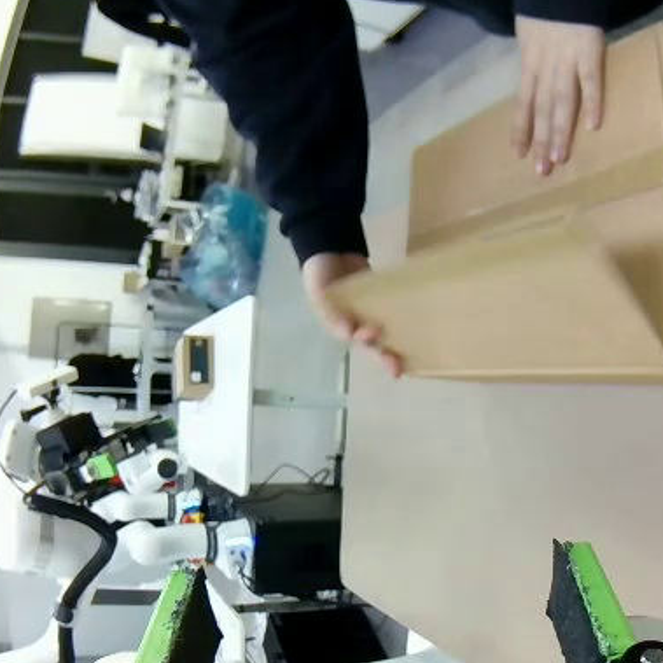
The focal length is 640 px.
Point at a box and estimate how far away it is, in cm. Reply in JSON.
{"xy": [196, 348], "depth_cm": 203.4}
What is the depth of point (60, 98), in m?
4.049
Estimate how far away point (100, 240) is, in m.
4.344
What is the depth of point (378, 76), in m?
2.741
